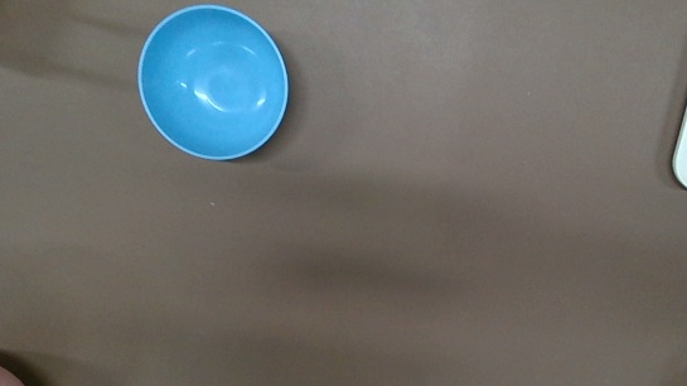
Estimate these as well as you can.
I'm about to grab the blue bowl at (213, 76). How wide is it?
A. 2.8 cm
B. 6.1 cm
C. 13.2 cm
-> C
